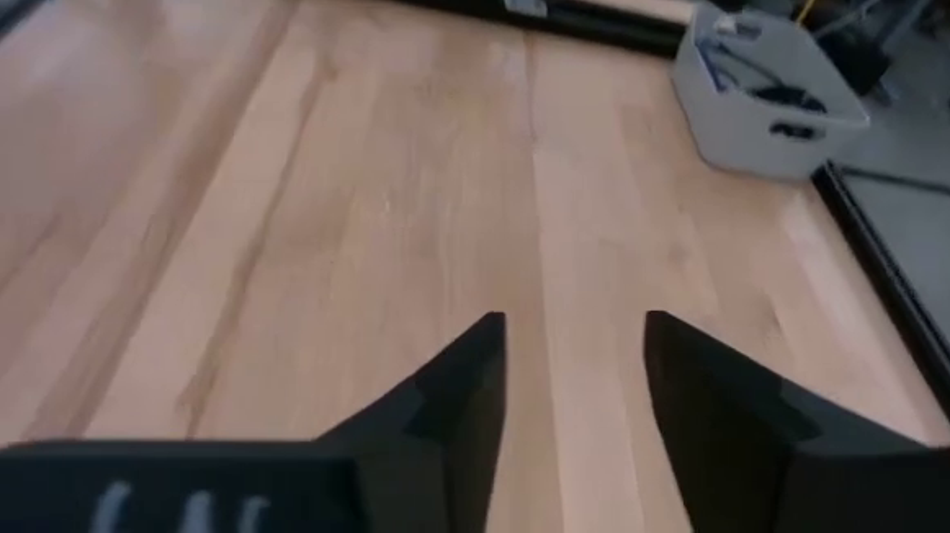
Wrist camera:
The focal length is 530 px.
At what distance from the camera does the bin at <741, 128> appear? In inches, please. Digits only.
18.9

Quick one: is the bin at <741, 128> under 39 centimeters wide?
yes

